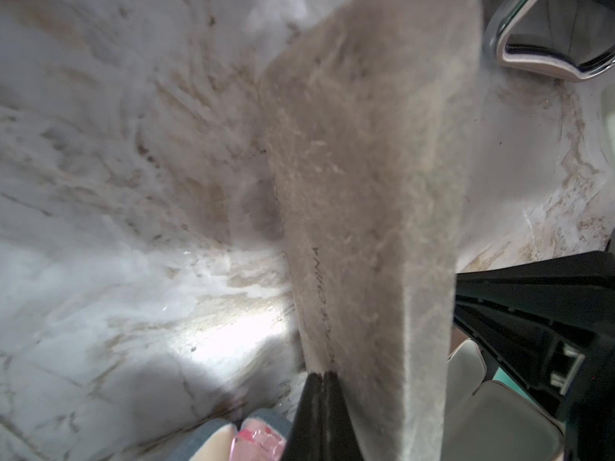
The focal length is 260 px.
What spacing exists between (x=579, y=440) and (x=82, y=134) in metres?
0.21

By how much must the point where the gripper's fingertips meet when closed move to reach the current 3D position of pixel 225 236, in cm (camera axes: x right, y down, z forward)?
(-4.2, -5.1, 2.2)

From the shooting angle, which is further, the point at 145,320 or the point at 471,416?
the point at 471,416

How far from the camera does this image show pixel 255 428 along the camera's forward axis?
126 millimetres

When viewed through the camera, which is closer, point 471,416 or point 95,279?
point 95,279

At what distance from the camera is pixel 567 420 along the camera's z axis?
10.1cm

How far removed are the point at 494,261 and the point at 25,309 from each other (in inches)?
10.02

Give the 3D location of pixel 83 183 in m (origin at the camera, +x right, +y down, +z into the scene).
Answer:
(-0.076, -0.015, 0.094)

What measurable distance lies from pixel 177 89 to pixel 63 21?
0.03 metres

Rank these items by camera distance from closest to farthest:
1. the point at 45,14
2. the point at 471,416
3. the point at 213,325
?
the point at 45,14 → the point at 213,325 → the point at 471,416

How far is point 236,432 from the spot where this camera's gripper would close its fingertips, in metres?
0.08

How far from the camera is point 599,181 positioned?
202 millimetres

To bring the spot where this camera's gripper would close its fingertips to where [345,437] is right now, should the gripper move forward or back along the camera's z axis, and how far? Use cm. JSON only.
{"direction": "back", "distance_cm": 3.0}

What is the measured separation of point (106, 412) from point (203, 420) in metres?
0.04

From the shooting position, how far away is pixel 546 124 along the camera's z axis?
0.16 meters

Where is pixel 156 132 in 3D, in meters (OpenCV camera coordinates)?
(-0.053, -0.032, 0.097)

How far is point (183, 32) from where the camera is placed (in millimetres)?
92

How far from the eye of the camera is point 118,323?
0.11 meters

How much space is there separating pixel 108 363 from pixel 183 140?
93 mm

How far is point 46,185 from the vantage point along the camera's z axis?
0.300 ft

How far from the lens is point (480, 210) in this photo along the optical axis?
16.1 centimetres

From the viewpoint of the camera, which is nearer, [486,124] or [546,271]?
[546,271]

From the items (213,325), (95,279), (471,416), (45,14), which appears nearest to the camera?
(45,14)

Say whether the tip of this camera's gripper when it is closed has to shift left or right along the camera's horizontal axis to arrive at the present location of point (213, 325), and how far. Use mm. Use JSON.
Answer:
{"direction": "left", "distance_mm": 51}

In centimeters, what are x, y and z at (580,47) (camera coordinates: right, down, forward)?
(16.5, -10.3, 14.9)

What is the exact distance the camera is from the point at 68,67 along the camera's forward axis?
0.280 ft

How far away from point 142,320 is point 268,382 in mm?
73
